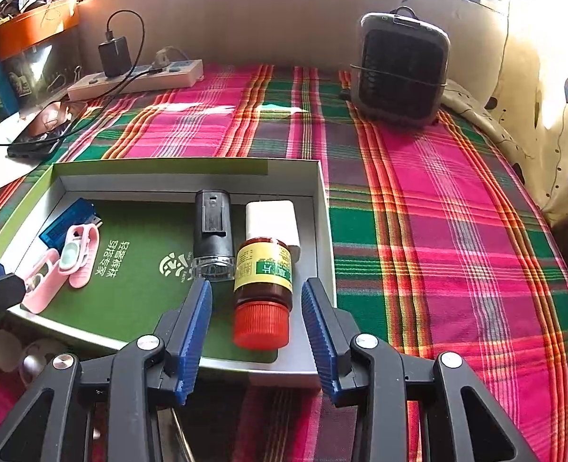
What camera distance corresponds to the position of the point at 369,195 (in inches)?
9.35

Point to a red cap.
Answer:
(261, 326)

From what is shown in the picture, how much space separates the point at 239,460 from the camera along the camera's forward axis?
11.0 centimetres

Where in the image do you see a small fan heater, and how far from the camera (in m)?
(400, 68), 0.276 m

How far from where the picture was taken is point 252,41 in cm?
45.4

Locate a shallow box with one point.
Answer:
(322, 227)

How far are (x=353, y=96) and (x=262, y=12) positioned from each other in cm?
26.3

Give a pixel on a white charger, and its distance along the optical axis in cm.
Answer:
(272,220), 18.3 cm

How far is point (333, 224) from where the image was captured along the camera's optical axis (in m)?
0.214

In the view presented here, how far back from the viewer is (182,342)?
0.254ft

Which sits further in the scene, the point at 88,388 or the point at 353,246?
the point at 353,246

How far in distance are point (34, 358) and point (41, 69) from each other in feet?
2.014

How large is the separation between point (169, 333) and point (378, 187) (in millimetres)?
212

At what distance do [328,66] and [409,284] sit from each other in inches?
17.25

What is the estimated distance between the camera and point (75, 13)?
380 millimetres

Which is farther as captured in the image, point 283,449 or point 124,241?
point 124,241

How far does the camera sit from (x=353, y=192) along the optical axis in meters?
0.238

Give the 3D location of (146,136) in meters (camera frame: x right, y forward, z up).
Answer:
(-0.152, 0.288, 0.106)

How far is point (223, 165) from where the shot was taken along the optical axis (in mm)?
206

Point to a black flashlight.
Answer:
[211, 234]

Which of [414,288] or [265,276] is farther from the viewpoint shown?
[414,288]

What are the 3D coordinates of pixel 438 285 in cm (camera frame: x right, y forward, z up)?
(10.8, 18.0, -3.9)
